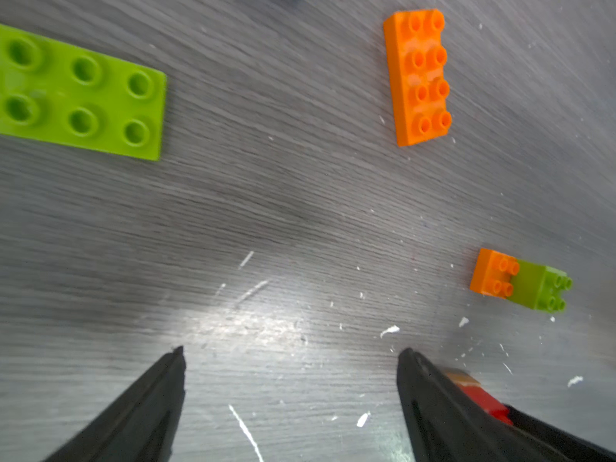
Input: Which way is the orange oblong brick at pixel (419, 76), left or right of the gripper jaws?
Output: right
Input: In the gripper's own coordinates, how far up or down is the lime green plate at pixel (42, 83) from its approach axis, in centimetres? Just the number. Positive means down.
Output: -8.8
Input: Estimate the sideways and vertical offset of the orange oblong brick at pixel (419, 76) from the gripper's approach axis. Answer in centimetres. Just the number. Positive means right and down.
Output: (7.3, -9.1)
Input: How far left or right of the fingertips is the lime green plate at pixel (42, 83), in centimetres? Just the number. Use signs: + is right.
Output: -7.9
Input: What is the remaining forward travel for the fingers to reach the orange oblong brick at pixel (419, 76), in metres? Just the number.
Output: 0.099
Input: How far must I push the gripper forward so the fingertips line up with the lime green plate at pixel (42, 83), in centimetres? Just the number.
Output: 3.1
